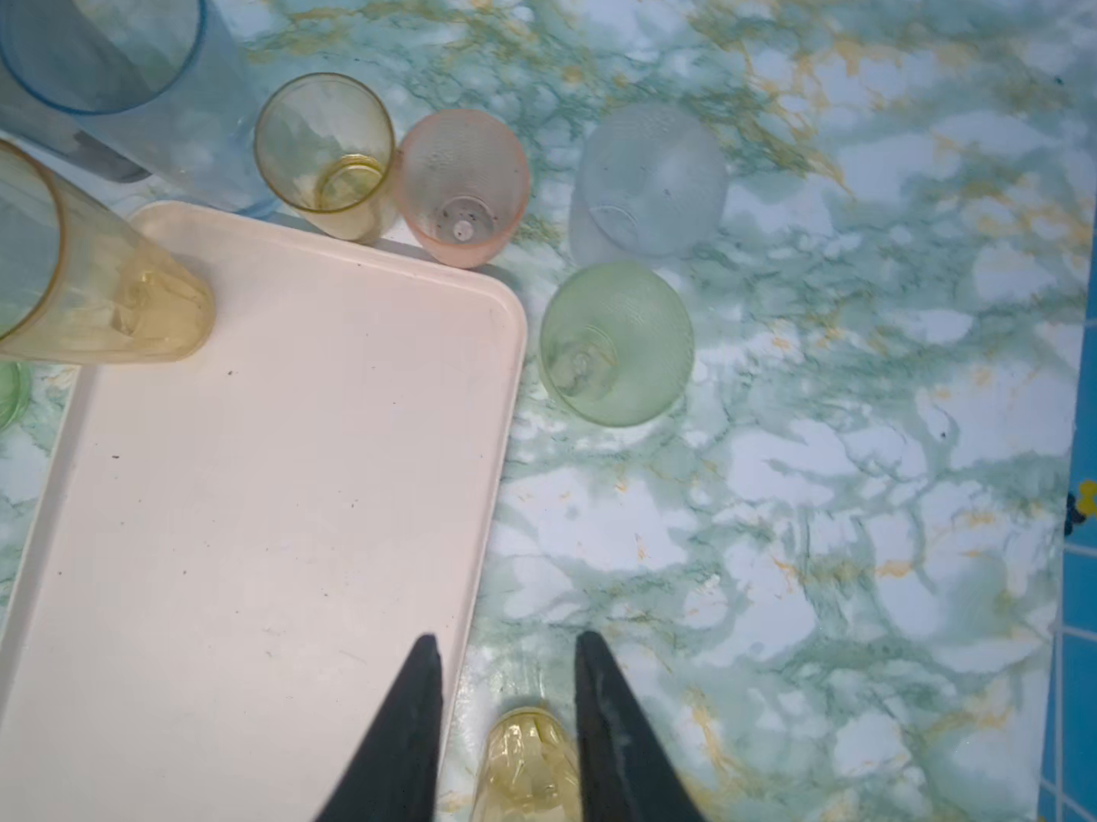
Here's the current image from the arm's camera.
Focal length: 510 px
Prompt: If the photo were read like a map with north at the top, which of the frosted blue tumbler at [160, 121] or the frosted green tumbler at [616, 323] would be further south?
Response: the frosted green tumbler

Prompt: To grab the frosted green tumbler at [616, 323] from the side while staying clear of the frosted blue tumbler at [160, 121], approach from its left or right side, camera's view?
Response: right

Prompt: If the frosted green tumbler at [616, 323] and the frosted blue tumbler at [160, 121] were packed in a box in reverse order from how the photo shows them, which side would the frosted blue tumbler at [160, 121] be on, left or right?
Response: right

